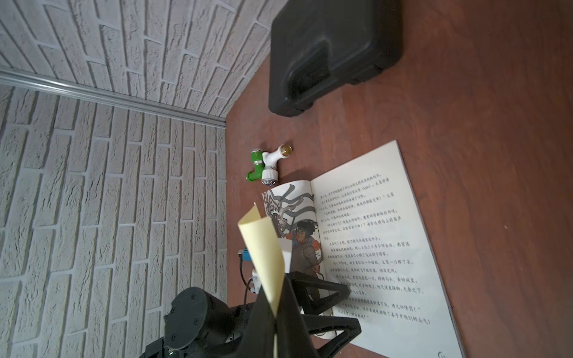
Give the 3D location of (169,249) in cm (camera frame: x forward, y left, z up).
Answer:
(72.5, 39.4, -24.5)

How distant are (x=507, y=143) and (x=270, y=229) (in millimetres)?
219

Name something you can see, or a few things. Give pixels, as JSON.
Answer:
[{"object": "sticky note", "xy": [263, 248]}]

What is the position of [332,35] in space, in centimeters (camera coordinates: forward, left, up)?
(25.8, -6.9, 16.8)

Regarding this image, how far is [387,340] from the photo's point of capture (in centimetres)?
24.2

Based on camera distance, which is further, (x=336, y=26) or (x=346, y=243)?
(x=346, y=243)

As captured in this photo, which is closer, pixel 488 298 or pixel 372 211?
pixel 488 298

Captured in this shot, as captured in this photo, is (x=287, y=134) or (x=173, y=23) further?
(x=173, y=23)

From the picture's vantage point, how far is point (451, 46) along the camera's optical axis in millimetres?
205

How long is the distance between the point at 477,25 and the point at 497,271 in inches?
8.25

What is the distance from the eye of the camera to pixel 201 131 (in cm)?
87.9

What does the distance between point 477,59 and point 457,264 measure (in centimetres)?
18.2

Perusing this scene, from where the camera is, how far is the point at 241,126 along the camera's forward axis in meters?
0.705

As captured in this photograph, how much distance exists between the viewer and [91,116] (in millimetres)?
687

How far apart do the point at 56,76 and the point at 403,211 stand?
38.71 inches

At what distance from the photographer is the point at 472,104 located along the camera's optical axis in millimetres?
190

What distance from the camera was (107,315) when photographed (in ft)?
1.991

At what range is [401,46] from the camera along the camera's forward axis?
0.808 feet
